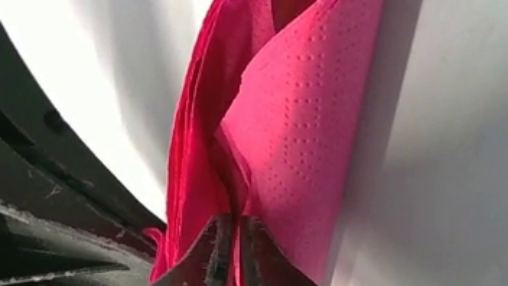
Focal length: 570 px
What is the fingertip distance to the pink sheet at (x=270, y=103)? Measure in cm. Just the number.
4.4
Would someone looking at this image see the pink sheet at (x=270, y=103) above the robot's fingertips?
yes
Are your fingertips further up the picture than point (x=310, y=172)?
no
